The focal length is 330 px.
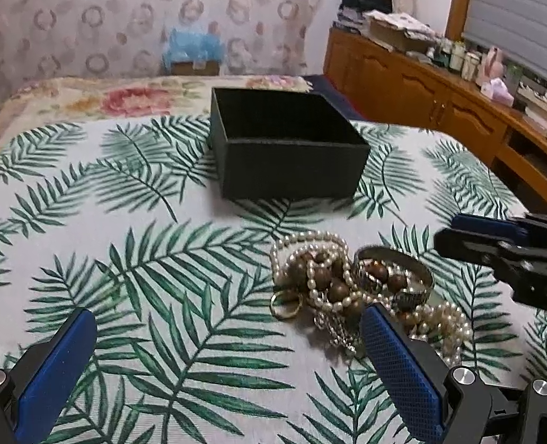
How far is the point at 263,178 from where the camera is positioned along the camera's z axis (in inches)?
10.53

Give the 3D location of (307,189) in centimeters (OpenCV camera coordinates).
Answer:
(3.0, -2.8, 28.7)

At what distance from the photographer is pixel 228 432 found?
140mm

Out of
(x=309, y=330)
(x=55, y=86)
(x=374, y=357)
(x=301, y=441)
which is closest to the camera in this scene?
(x=374, y=357)

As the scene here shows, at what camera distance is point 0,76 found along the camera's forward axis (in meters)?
1.415

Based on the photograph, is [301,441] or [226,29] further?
[226,29]

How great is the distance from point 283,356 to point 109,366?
3.93 inches

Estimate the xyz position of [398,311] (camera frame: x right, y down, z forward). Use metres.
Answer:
(0.080, 0.056, 0.190)

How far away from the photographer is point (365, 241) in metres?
0.265

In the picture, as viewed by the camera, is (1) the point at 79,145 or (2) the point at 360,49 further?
(2) the point at 360,49

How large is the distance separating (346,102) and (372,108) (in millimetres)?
624

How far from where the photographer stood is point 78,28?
4.870 feet

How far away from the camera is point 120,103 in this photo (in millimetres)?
1057

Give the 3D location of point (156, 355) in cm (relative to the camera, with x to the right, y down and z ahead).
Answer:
(-6.4, 7.6, 16.4)

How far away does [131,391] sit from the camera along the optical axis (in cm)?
14.4

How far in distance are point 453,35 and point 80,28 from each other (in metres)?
2.319

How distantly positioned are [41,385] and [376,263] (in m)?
0.199

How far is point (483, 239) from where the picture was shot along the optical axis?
0.543 feet

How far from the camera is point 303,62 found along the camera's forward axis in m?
2.151

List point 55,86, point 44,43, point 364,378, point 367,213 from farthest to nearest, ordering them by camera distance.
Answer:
point 44,43 → point 55,86 → point 367,213 → point 364,378

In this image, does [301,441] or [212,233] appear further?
[212,233]

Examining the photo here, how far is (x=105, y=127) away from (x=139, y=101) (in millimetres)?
863

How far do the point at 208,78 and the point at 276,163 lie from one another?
1.273 metres
